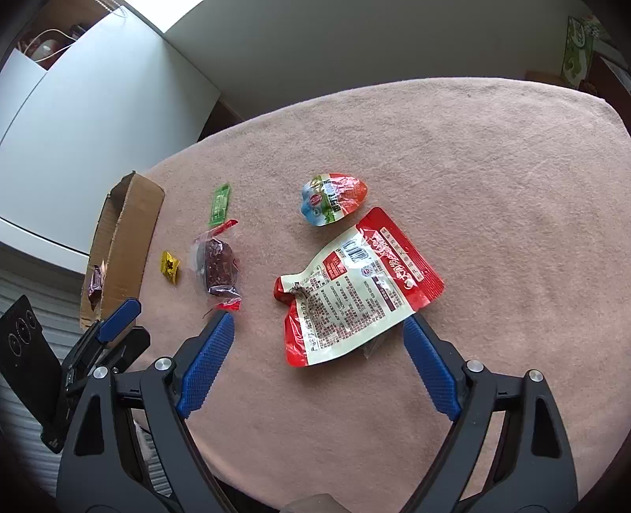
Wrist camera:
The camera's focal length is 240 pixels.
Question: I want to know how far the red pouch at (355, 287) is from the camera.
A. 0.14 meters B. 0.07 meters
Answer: A. 0.14 meters

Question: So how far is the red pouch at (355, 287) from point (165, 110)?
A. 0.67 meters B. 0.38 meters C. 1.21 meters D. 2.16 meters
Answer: A. 0.67 meters

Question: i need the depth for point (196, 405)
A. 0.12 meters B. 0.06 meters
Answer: B. 0.06 meters

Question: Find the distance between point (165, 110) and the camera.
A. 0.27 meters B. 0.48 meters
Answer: B. 0.48 meters

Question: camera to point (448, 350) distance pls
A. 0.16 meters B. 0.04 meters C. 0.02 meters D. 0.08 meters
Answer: D. 0.08 meters

